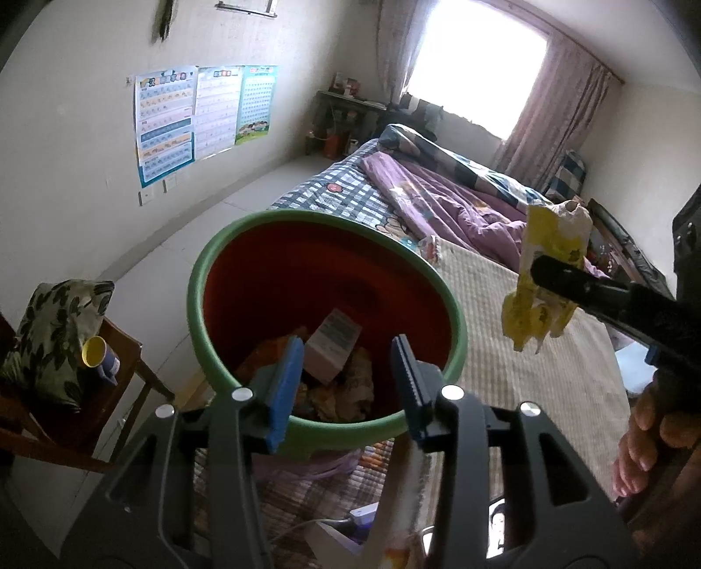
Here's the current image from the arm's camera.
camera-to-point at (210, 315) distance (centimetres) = 21
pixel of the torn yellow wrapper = (547, 245)
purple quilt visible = YES
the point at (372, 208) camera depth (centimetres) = 117
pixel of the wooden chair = (127, 349)
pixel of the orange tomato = No orange tomato in view
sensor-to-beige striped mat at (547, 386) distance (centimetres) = 28
